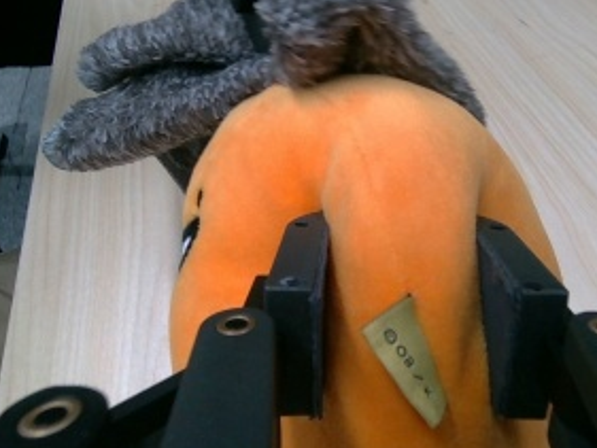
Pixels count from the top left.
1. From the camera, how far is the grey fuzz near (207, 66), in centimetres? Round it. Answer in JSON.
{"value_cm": 15}
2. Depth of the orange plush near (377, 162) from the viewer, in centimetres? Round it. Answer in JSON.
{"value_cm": 9}
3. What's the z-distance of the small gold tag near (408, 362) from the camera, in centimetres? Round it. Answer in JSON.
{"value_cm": 8}
